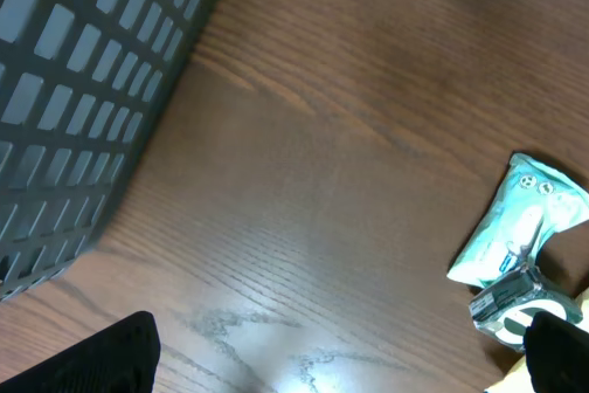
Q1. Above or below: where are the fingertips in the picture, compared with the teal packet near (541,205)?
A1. The fingertips appear below the teal packet near (541,205) in the picture.

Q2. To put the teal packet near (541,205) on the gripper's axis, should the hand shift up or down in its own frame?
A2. You'd move down.

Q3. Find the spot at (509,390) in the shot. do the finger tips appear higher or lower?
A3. The finger tips are higher in the shot.

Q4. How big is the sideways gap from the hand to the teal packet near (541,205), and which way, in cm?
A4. Maybe 17 cm right.

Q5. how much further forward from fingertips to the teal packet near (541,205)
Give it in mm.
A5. About 207 mm, forward only.

